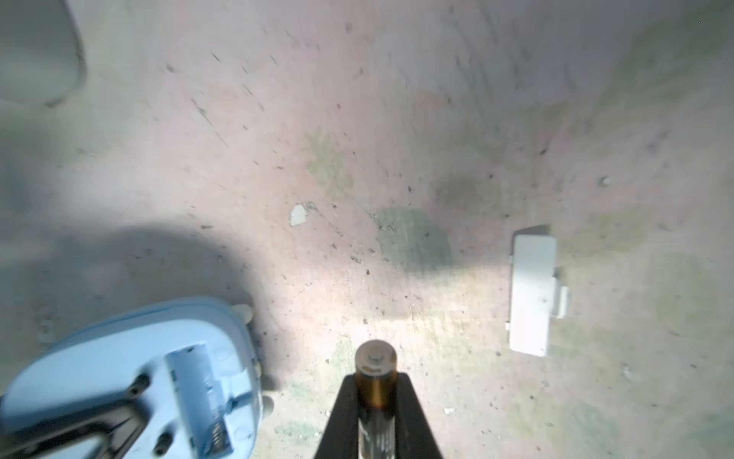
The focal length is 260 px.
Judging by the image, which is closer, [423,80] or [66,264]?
[423,80]

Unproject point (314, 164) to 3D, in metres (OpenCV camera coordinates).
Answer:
(-0.029, -0.036, 0.135)

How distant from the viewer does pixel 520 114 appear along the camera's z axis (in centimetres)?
11.4

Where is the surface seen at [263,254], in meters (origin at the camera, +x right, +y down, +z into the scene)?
(-0.063, 0.009, 0.152)

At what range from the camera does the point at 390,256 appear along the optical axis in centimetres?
13.8

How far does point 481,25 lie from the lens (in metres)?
0.110

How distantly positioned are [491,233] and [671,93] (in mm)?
84

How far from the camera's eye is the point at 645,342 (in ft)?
0.408

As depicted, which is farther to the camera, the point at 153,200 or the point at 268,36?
the point at 153,200

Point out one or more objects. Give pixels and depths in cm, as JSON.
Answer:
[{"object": "white battery cover", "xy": [532, 294], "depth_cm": 12.8}, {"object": "alarm", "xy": [130, 357], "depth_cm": 11.1}]

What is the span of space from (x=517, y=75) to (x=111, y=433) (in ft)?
0.731

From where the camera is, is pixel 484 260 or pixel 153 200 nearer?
pixel 484 260

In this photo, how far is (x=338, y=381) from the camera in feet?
0.528

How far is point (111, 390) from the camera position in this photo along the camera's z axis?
0.360 feet

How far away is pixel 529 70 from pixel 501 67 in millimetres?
12

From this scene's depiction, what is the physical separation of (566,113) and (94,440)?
0.772 feet

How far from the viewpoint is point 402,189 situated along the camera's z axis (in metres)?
0.130

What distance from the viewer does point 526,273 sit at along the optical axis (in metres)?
0.127
